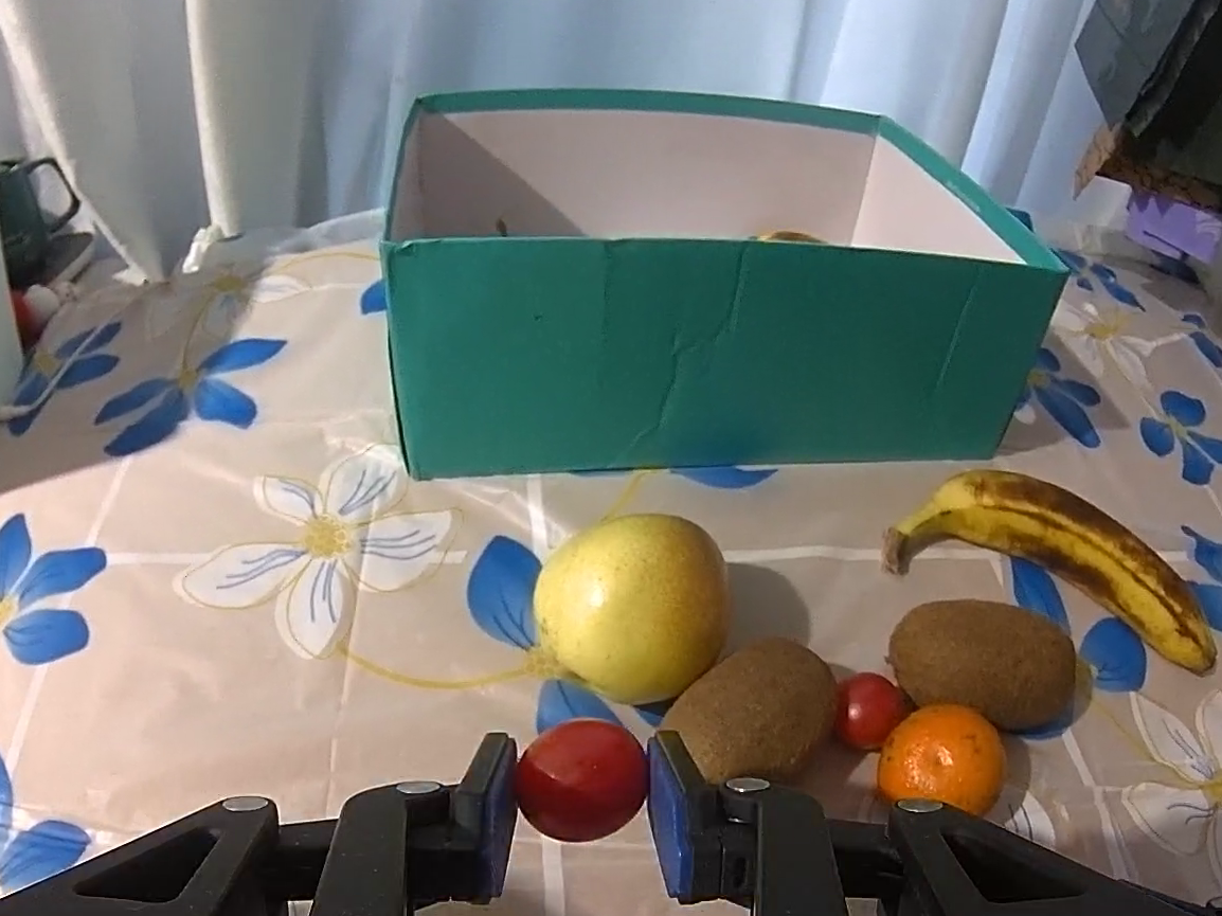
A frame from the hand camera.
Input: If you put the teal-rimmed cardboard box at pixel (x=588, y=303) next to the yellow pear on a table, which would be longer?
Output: The teal-rimmed cardboard box.
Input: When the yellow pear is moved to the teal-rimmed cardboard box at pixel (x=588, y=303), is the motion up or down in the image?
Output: Up.
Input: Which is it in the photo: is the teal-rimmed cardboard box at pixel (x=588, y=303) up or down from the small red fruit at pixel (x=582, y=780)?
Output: Up.
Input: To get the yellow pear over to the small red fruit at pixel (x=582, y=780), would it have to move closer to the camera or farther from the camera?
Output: Closer.
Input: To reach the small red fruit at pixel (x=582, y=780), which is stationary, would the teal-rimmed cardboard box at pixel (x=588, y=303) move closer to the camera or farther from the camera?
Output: Closer.
